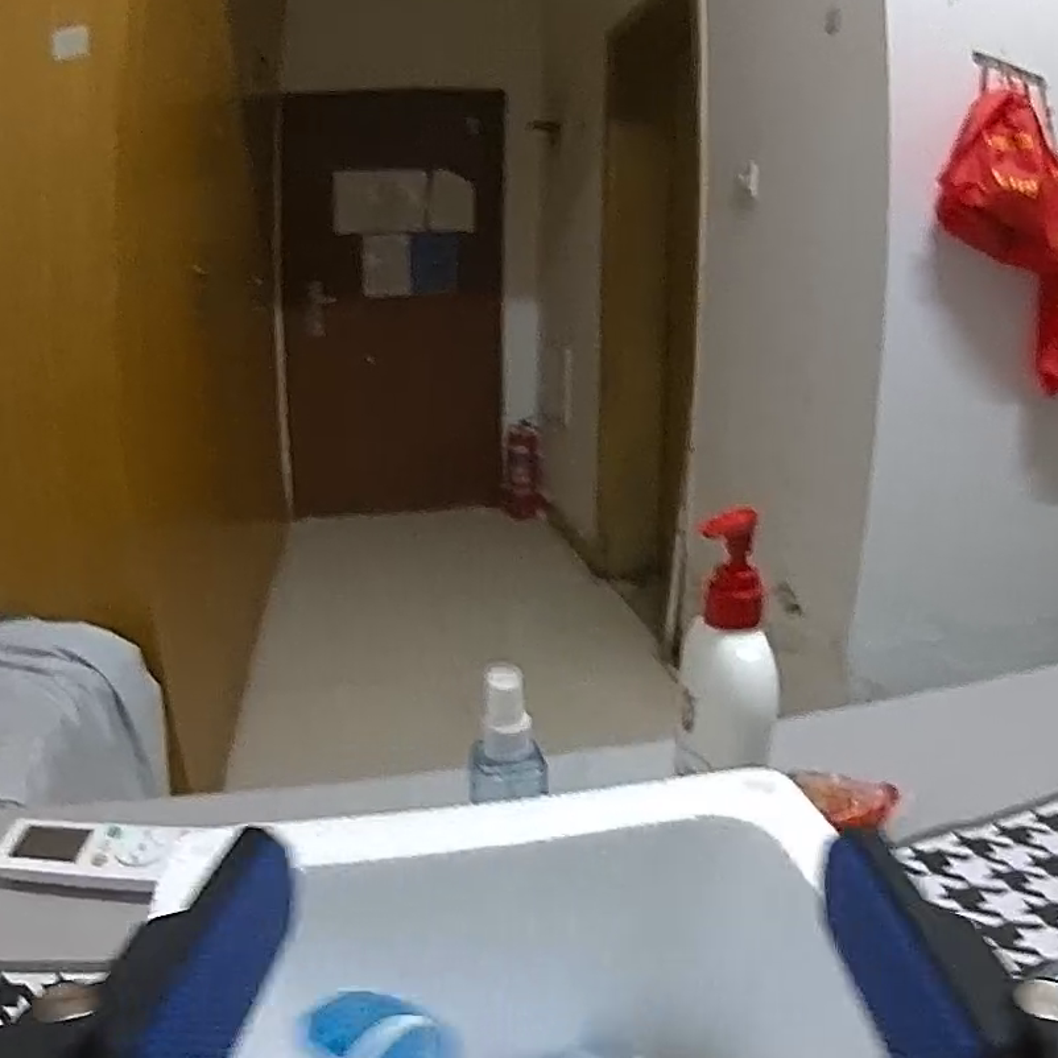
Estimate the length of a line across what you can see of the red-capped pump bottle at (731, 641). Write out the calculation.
Real size ≈ 3.9 cm
Edge pixels: (687, 639), (770, 644)
Apparent size = sqrt((770 - 687)^2 + (644 - 639)^2) = 83 px
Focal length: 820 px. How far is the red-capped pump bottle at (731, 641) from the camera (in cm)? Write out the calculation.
Distance = focal length * real size / apparent size = 820 * 3.9 / 83 = 38.5 cm
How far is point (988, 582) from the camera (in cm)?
153.9
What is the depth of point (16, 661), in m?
1.094
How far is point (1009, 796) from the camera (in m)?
0.476
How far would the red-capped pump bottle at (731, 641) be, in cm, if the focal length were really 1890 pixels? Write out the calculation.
Distance = focal length * real size / apparent size = 1890 * 3.9 / 83 = 88.8 cm
